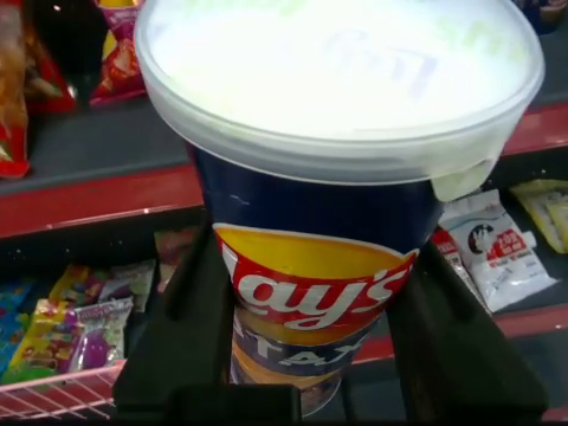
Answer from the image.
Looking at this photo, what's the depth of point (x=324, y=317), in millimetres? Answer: Around 85 millimetres.
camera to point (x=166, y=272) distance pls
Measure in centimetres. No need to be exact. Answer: Estimated at 77 centimetres.
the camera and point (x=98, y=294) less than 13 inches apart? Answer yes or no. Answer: no
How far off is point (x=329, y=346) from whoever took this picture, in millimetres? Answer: Close to 97 millimetres.
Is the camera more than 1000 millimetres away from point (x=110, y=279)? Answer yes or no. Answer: no
